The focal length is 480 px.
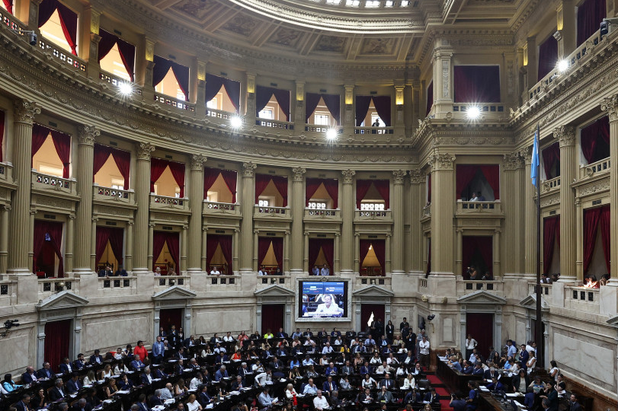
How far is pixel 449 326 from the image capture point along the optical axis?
21.2 metres

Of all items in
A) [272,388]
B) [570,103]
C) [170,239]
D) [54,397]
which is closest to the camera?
[54,397]

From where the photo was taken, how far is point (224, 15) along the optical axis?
23.0 m

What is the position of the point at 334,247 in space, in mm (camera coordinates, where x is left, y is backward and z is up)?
(-1358, -26070, -2379)

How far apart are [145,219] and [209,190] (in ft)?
15.8

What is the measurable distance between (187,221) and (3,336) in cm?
998

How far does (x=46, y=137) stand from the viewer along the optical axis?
1806 centimetres

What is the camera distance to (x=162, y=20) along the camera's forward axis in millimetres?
22333

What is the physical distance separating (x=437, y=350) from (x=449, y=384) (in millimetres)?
3075

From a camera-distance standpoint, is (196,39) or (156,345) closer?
(156,345)

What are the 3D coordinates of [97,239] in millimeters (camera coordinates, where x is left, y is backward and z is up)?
(8686, -19279, -1424)

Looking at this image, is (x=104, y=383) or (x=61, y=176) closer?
(x=104, y=383)

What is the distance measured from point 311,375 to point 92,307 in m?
8.84

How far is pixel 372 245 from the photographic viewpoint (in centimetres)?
2677

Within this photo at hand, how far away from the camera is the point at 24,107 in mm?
16166

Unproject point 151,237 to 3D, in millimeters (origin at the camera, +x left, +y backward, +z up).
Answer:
(7104, -21223, -1497)

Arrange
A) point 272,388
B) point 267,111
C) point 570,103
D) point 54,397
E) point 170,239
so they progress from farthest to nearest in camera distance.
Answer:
point 267,111 → point 170,239 → point 570,103 → point 272,388 → point 54,397

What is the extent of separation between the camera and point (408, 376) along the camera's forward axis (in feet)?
52.5

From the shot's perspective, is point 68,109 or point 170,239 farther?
point 170,239

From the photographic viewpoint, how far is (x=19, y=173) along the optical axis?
15976 millimetres

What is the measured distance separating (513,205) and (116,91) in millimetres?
17944

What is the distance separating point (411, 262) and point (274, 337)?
855 cm

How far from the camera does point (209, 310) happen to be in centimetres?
2232
